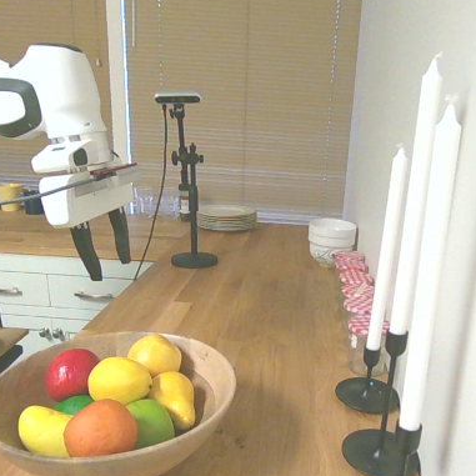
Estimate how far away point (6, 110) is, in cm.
71.1
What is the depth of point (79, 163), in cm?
70.4
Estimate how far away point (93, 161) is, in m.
0.729
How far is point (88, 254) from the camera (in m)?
0.763
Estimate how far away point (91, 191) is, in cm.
75.3
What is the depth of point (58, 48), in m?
0.690
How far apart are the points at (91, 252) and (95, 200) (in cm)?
8.2
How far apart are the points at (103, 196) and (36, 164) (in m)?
0.112
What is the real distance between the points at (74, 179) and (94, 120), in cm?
9.7
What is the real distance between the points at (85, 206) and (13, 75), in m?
0.211
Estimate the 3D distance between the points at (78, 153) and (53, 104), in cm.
7.9
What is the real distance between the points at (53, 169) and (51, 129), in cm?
7.6
